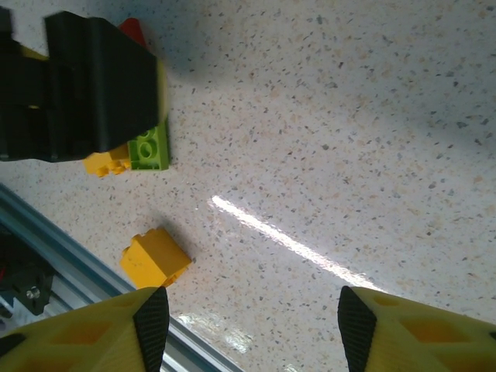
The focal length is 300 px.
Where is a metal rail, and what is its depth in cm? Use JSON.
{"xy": [46, 233], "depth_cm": 33.3}
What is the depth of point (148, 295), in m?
0.081
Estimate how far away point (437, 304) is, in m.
0.175
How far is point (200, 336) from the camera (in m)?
0.258
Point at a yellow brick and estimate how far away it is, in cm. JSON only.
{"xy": [155, 260], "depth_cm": 22.5}
